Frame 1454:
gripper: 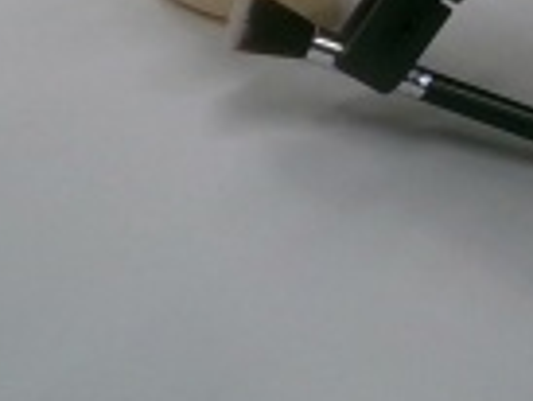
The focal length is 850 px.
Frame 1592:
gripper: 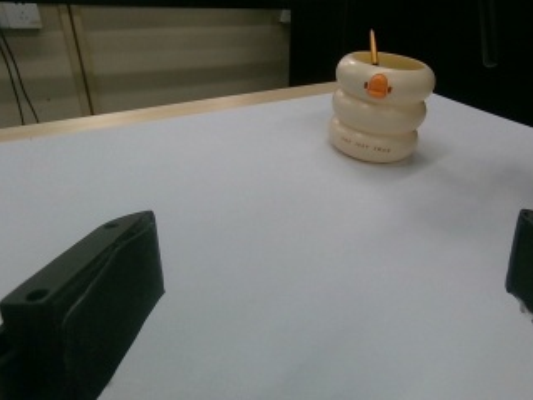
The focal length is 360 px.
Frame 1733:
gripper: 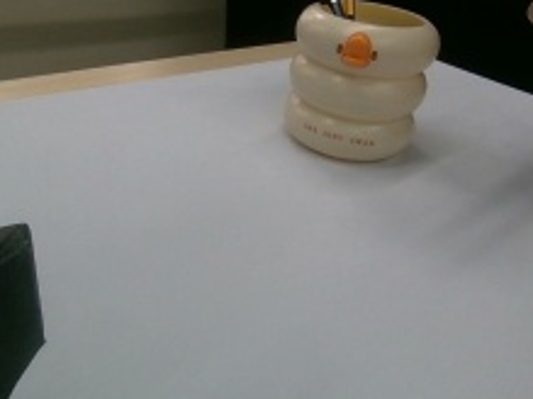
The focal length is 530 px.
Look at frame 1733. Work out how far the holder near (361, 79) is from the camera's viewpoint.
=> 361 millimeters
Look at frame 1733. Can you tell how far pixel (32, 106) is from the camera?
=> 410 millimeters
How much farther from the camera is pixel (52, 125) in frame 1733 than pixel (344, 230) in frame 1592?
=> 100 millimeters
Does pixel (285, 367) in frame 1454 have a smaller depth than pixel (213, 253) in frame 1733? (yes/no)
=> yes
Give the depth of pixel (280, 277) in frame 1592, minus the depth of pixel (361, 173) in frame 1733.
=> -146 millimeters
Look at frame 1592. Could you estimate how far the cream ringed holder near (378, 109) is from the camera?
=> 347 millimeters
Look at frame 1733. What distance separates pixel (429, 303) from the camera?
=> 272 millimeters
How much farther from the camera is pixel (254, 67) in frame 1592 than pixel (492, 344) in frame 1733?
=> 1570 millimeters
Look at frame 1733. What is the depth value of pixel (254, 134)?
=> 417 millimeters
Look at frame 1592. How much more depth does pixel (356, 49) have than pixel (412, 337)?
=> 1256 millimeters
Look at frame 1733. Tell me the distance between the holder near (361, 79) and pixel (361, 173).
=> 67 millimeters
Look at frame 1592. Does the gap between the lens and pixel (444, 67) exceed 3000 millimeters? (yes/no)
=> no
